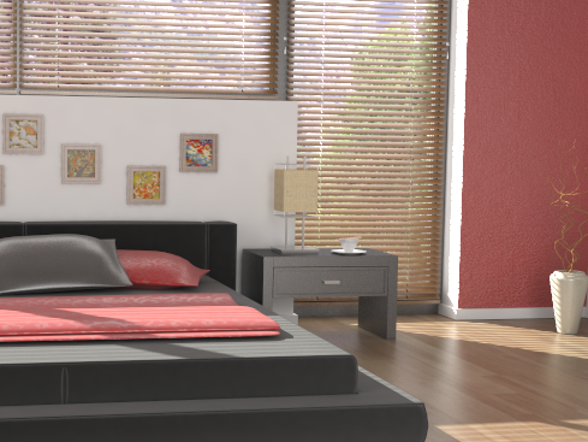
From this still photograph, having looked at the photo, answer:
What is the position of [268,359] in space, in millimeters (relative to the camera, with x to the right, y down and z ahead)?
(-80, 429, 3319)

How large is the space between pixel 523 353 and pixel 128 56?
99.3 inches

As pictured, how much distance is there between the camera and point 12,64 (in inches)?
216

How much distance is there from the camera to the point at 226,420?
123 inches

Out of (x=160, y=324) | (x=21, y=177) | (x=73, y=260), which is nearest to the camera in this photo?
(x=160, y=324)

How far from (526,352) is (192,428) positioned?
2552mm

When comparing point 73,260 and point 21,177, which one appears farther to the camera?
point 21,177

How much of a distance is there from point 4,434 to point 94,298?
4.19ft

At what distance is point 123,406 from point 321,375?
0.64 metres

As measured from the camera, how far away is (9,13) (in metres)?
5.45

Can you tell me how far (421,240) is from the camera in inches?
247

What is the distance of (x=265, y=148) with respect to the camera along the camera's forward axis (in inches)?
222

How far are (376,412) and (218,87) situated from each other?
9.88 ft

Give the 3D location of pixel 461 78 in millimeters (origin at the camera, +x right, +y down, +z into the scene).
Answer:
(927, -795, 6121)

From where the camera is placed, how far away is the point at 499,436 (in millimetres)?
3680

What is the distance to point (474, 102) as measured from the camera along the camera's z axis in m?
6.10

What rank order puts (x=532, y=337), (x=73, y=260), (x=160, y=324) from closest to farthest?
(x=160, y=324) → (x=73, y=260) → (x=532, y=337)

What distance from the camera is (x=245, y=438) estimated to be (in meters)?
3.14

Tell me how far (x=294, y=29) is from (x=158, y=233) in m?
1.44

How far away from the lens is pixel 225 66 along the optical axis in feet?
19.1

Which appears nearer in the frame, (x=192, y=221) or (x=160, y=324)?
(x=160, y=324)

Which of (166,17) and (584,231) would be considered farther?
(584,231)

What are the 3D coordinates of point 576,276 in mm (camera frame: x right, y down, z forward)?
(1452, 287, 5726)
